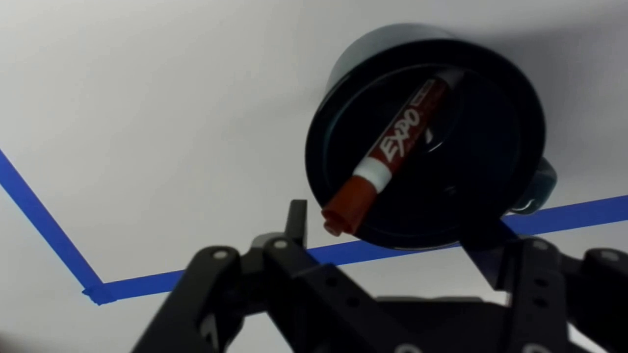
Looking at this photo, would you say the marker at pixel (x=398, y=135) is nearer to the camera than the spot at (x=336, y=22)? Yes.
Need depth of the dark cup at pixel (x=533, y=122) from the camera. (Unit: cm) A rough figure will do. 14 cm, roughly.
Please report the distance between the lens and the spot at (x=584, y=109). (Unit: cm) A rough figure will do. The camera is 24 cm from the spot at (x=584, y=109).
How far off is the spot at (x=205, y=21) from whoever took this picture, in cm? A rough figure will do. That's 23 cm.
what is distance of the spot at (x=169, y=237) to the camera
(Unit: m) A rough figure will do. About 0.32 m.
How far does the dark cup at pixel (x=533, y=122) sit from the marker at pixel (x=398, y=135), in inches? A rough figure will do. approx 2 in
